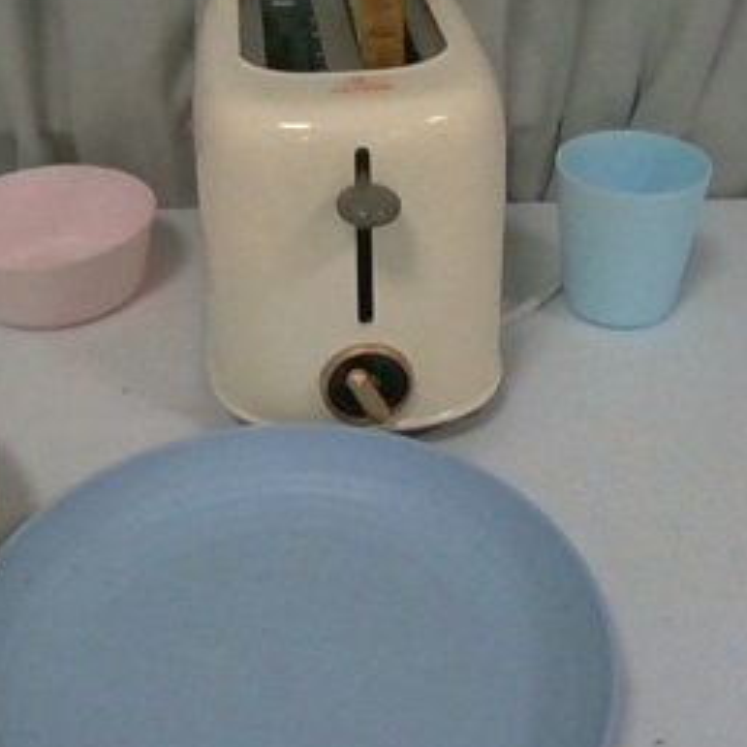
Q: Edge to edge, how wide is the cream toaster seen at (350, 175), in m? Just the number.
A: 0.126
